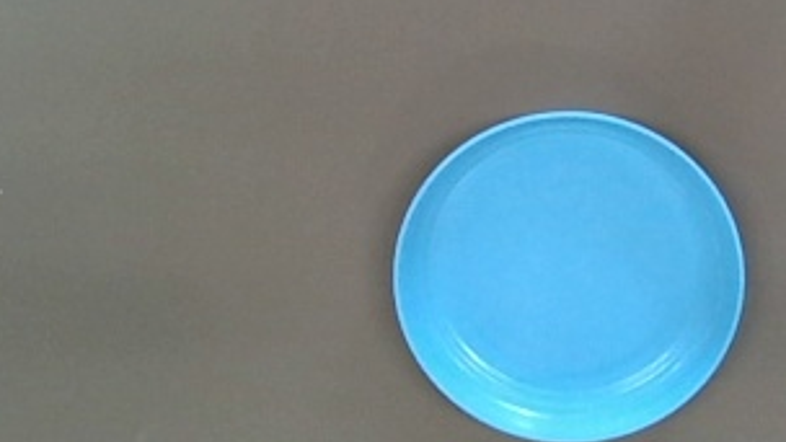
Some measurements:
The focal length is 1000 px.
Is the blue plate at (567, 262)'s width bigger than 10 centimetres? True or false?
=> true
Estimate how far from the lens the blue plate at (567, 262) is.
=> approximately 585 millimetres
